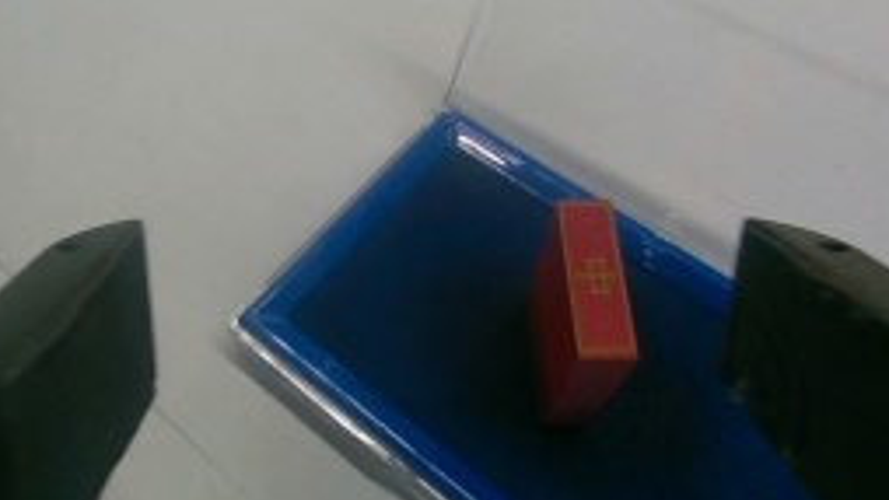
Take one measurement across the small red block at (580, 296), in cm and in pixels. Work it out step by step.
Actual span ≈ 4.4 cm
Edges: (571, 200), (593, 415)
Span in pixels = √((593 − 571)² + (415 − 200)²) = 216 px
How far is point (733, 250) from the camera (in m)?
0.20
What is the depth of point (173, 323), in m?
0.20
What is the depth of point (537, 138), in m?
0.23
